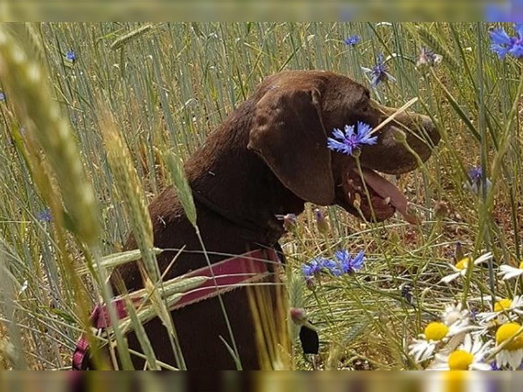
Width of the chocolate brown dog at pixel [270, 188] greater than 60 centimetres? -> no
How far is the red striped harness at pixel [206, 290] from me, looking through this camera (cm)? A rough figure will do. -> approximately 147 centimetres
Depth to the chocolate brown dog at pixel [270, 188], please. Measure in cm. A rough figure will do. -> approximately 157 centimetres
